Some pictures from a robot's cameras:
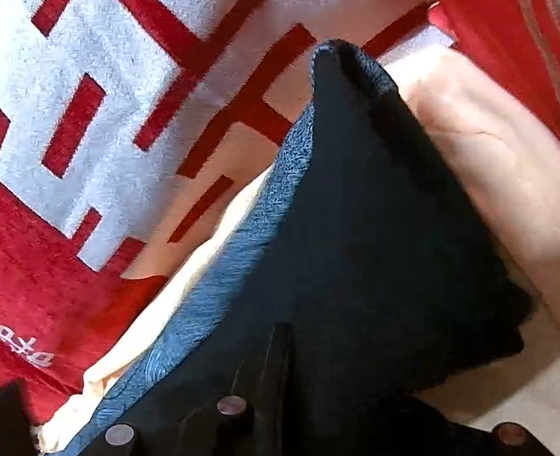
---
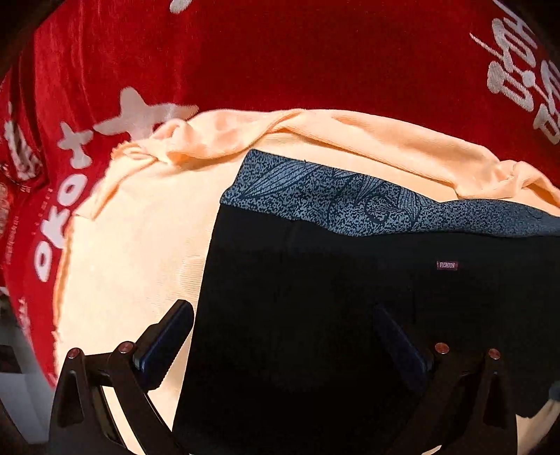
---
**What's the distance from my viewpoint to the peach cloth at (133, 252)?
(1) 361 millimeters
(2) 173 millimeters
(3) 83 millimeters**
2

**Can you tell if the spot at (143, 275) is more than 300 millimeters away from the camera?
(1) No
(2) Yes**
1

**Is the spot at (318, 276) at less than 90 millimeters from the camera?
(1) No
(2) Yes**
1

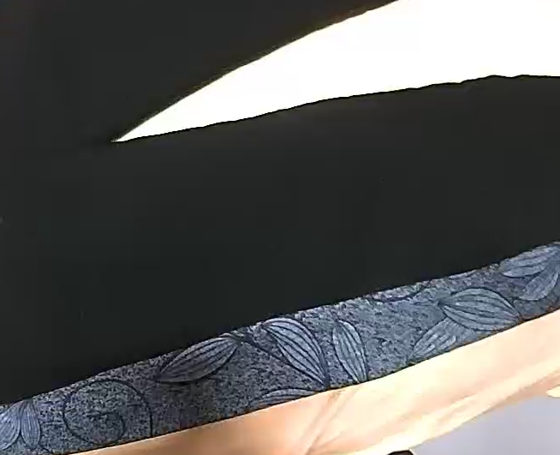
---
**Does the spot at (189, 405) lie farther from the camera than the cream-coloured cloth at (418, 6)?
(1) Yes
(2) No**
2

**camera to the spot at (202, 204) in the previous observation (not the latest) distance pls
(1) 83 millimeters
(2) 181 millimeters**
2

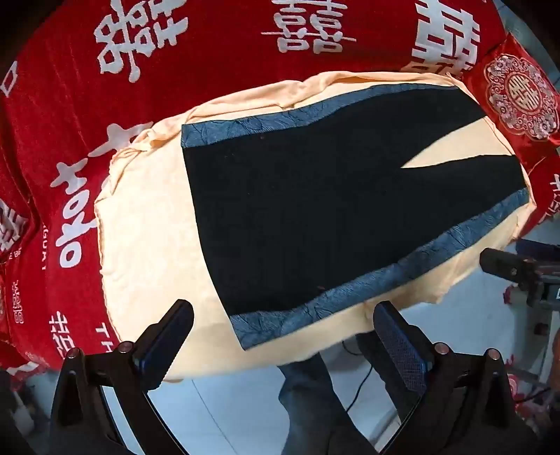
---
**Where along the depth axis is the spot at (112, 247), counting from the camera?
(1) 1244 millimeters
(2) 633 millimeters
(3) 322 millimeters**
3

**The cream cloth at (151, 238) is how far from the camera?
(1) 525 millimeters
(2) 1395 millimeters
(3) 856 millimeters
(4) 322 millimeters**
4

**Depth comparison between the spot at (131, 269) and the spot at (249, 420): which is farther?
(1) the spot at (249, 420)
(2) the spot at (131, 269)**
1

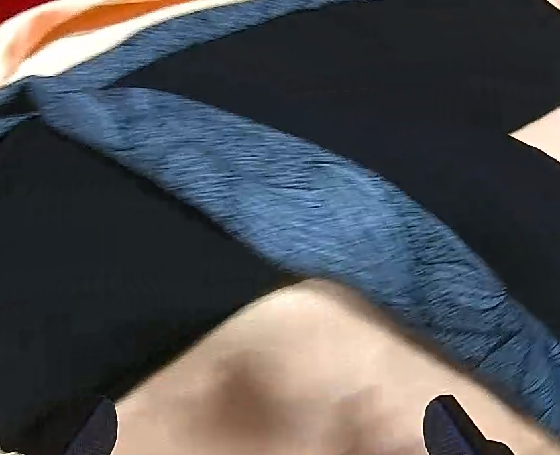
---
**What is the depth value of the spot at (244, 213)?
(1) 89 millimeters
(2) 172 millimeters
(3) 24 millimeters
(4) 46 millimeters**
2

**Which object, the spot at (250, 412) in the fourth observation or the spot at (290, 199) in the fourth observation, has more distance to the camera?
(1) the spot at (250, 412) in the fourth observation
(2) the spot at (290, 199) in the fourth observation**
1

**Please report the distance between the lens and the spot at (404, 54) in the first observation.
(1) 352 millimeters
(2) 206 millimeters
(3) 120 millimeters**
2

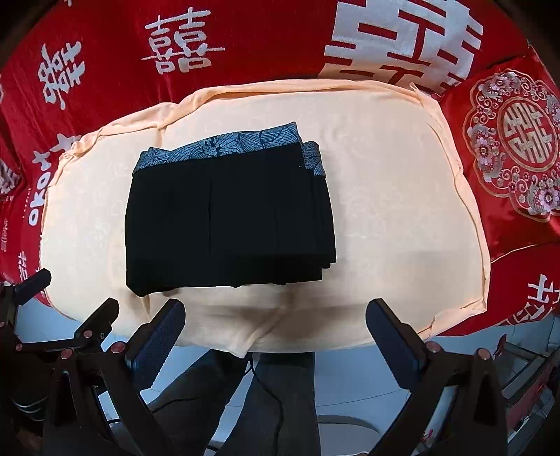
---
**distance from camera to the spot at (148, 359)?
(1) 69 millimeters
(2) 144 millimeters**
1

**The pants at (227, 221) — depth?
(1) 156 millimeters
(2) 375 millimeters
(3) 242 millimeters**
3

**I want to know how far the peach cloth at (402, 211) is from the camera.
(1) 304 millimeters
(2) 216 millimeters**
1

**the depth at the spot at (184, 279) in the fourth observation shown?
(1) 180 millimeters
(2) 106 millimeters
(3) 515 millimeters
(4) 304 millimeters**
4

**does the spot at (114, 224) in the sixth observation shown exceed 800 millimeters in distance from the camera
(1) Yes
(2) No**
2

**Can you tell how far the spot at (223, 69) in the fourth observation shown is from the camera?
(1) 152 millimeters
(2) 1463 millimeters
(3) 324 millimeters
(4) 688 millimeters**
3

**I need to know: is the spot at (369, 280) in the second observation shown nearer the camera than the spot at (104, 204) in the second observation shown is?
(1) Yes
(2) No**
1

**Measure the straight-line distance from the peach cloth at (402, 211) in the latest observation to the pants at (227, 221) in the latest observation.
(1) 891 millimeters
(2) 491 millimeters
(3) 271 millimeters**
3

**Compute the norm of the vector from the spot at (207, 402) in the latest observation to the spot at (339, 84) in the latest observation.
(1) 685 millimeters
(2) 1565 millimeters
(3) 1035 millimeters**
1

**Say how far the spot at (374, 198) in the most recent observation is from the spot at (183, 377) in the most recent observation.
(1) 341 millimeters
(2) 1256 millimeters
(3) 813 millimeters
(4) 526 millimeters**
4

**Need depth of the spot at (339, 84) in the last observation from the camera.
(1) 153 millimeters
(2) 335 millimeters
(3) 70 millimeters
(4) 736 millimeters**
2

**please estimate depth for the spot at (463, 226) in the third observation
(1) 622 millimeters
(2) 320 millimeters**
2

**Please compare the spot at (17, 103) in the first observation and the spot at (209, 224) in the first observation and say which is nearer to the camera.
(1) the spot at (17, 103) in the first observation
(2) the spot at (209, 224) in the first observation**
1

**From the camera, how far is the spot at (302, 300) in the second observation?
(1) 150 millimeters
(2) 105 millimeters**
1

